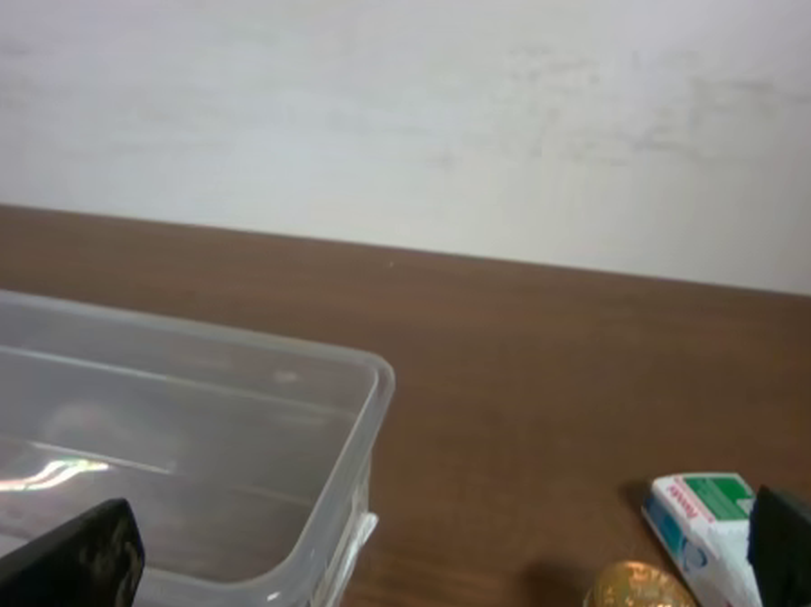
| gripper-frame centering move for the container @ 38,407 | 22 cm to the left, 11 cm down |
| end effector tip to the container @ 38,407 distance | 32 cm |
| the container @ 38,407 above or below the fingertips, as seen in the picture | above |
